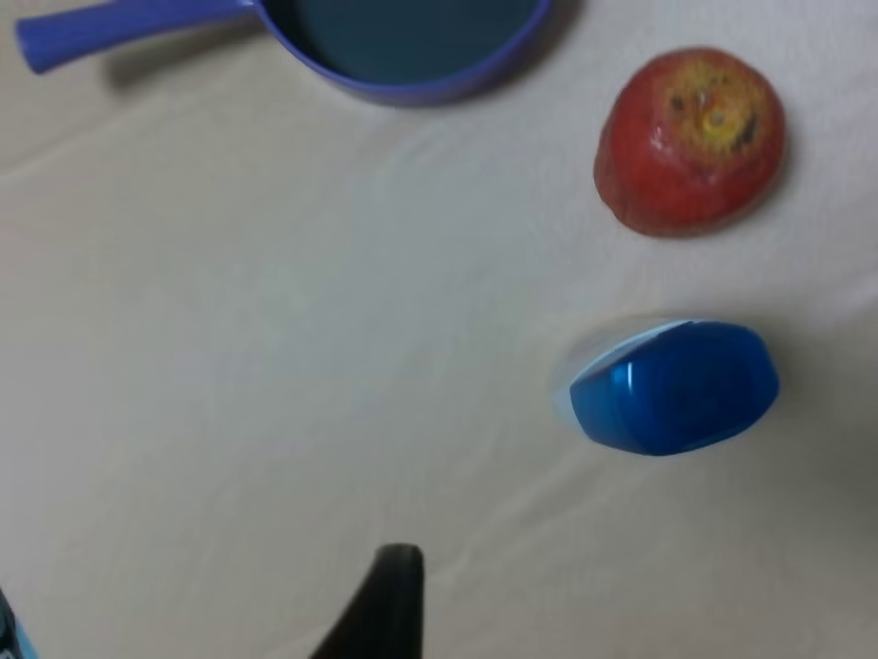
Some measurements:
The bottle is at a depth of 22.8 cm.
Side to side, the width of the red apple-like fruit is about 7.0 cm.
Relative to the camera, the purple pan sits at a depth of 36.7 cm.
